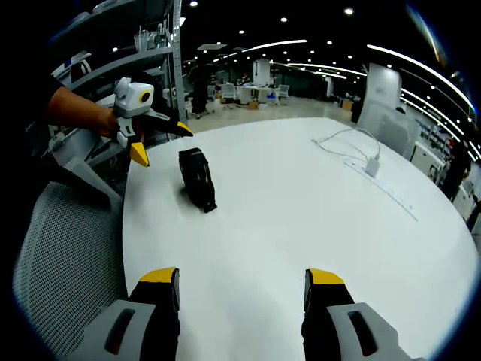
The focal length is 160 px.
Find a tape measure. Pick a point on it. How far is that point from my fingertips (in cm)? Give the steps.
Where the fingertips would meet: at (246, 265), depth ~ 12.5 cm
Tape measure: at (197, 177), depth ~ 25.2 cm
Ahead = object depth - fingertip depth = 25.2 - 12.5 = 12.7 cm
Right of the fingertips ~ -7.6 cm
Down from the fingertips ~ -8.5 cm
Straight-line distance = sqrt(ahead**2 + right**2 + down**2) = sqrt(12.7**2 + (-7.6)**2 + (-8.5)**2) = 17.1 cm
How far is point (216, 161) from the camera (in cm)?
38.9
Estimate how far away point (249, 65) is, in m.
4.327
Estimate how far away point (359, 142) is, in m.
0.552
